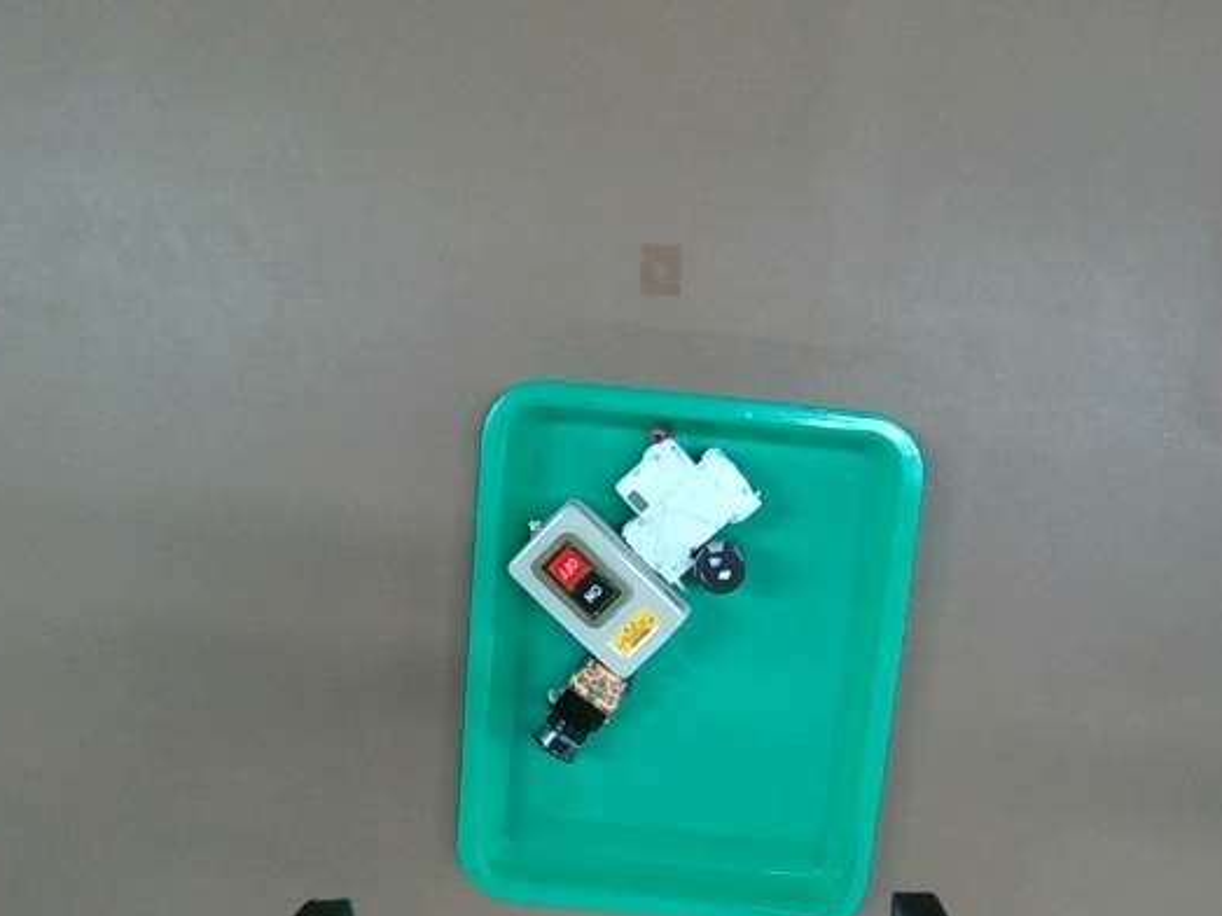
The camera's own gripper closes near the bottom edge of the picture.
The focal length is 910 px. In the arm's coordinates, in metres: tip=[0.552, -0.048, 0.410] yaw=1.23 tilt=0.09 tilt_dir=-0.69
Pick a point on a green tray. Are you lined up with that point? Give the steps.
Green tray: pixel (720, 805)
Spot straight below the gripper: (687, 565)
Gap right in the picture ≈ 0.018 m
Gap up in the picture ≈ -0.167 m
Picture right, in the arm's axes = (cos(yaw), sin(yaw)) = (cos(1.23), sin(1.23)) = (0.334, 0.942)
Picture up, in the arm's axes = (-sin(yaw), cos(yaw)) = (-0.942, 0.334)
Move = gap right × picture right + gap up × picture up = 0.018 × (0.334, 0.942) + (-0.167) × (-0.942, 0.334) = (0.163, -0.039) m
Target = tip + move = (0.552, -0.048) + (0.163, -0.039) = (0.715, -0.087) m
Length of the move = √(0.163² + (-0.039)²) = 0.168 m
Lined up (within 0.02 m)? 0.168 ≥ 0.02, so no
